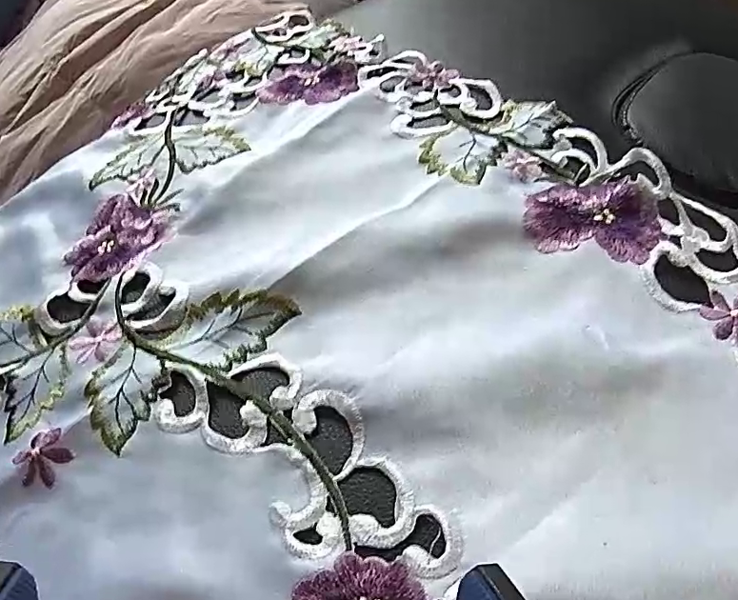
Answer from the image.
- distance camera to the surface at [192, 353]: 23 cm.
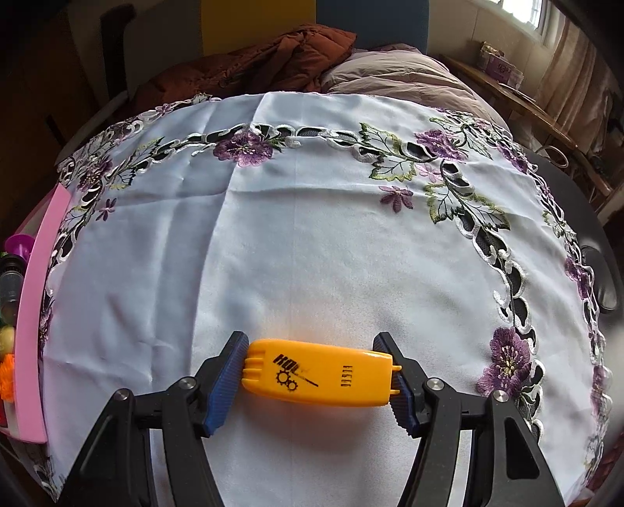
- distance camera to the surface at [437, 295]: 14 cm.
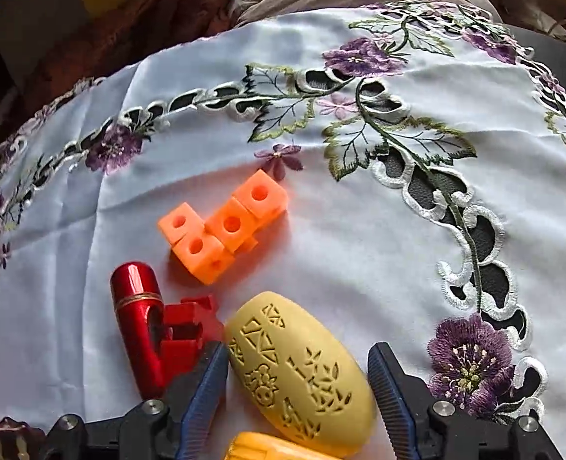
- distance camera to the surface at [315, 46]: 23 cm.
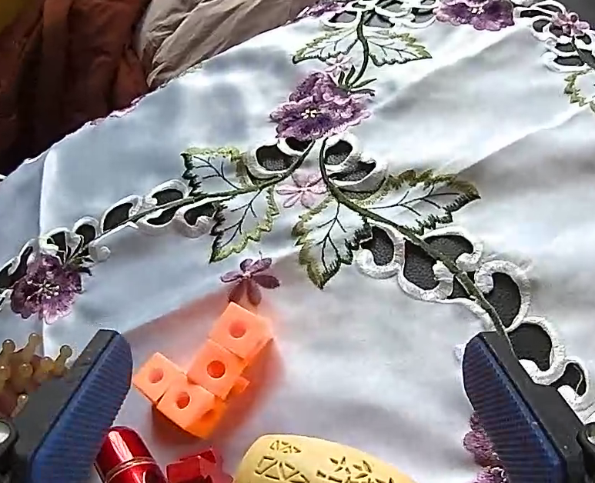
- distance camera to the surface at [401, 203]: 23 cm.
